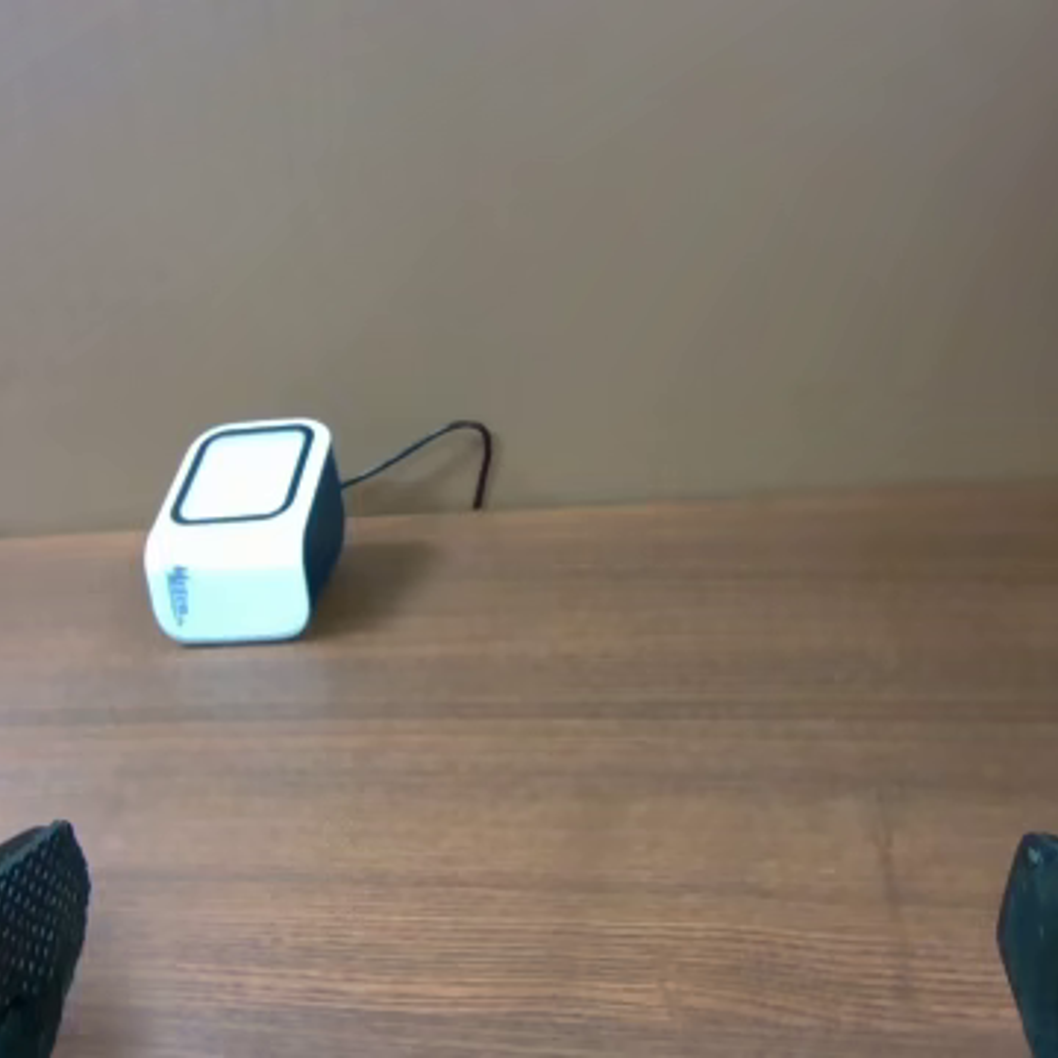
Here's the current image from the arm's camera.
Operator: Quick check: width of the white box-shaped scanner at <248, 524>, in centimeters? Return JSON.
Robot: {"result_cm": 10.4}
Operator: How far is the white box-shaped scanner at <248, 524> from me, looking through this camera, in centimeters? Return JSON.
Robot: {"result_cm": 50.4}
